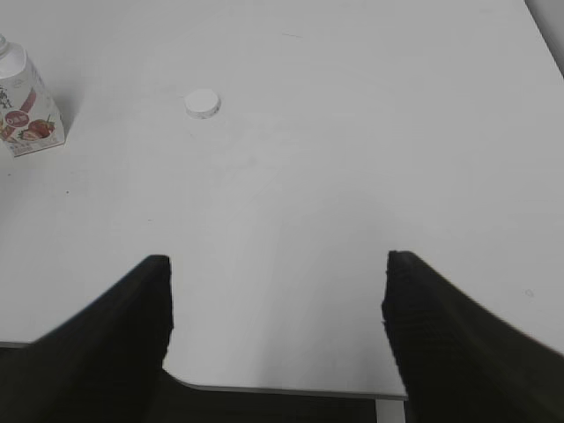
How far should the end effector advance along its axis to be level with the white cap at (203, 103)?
396 mm.
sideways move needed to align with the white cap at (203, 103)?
Left by 80 mm.
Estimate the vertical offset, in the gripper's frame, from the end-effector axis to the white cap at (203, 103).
Down by 36 mm.
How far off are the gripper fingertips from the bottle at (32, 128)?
396 mm.
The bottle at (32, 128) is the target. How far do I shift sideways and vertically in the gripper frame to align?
Left by 233 mm, down by 42 mm.
